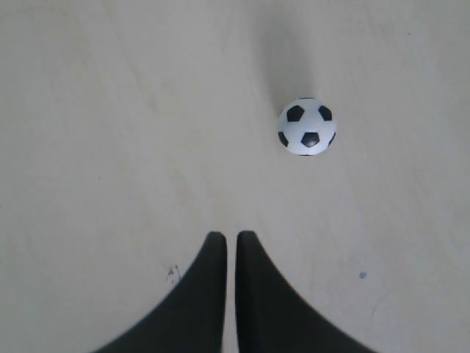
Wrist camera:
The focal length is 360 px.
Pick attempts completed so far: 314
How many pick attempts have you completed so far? I have completed 314 pick attempts so far.
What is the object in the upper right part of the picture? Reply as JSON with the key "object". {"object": "black and white soccer ball"}
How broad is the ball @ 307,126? Approx. 35 millimetres
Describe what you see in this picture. A small black and white soccer ball sits on a pale, scuffed surface, with two dark gripper fingers reaching in from the bottom edge.
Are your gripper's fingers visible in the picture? Yes, two dark fingers are visible at the bottom of the picture.
